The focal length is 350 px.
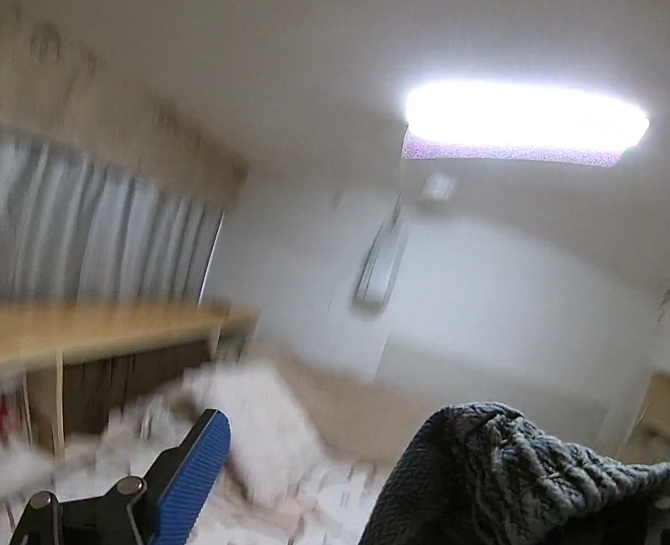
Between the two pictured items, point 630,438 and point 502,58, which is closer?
point 502,58

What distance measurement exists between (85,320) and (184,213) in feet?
2.111

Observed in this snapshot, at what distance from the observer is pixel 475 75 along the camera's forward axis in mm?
539

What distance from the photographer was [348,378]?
4.312ft

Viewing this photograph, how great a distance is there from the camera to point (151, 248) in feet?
3.634

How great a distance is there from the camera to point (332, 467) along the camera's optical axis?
3.285 feet

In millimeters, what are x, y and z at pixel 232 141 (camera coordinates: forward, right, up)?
(1218, -387, 506)

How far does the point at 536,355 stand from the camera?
1.280 meters

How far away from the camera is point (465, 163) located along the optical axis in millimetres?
945

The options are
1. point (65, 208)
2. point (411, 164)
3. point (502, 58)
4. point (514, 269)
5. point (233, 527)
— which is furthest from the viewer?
point (514, 269)

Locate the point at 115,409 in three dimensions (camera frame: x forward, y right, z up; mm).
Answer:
(695, -556, -321)

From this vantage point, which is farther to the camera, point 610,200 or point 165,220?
point 165,220

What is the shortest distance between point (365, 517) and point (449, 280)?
95.4 cm

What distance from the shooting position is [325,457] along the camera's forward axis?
103.9 cm

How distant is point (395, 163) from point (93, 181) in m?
0.941

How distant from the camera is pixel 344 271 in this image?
143.5 cm

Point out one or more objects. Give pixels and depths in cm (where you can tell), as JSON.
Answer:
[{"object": "white pillow", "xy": [265, 431], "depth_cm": 80.8}, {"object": "wooden shelf", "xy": [39, 334]}, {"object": "dark grey knitted sweater", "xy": [508, 505]}]

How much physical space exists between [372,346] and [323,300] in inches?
10.78
